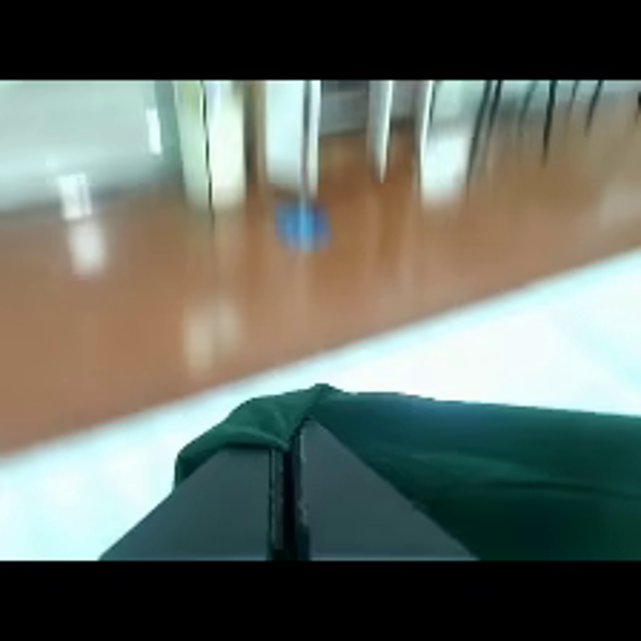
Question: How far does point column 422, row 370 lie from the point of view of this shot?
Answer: roughly 101.3 cm

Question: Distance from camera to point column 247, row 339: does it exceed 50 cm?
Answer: yes

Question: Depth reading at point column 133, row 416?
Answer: roughly 92.7 cm

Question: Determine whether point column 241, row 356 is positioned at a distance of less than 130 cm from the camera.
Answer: yes

